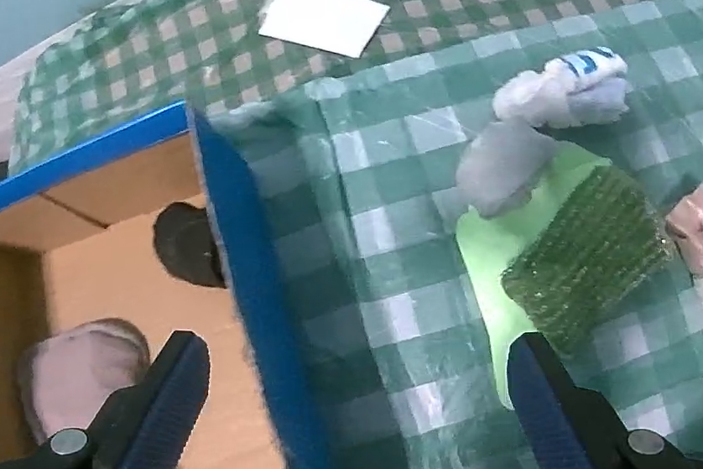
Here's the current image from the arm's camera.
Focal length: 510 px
Question: How far off is the white paper from whoever took this picture? Measure in centimetres. No need to be exact. Return JSON.
Answer: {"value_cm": 79}

Question: How far off is the blue-rimmed cardboard box from whoever took this picture? Measure in centimetres. No need to be exact. Return JSON.
Answer: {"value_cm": 37}

Question: How far off is the grey sock from whoever took this picture? Measure in centimetres. No need to be exact. Return JSON.
Answer: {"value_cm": 30}

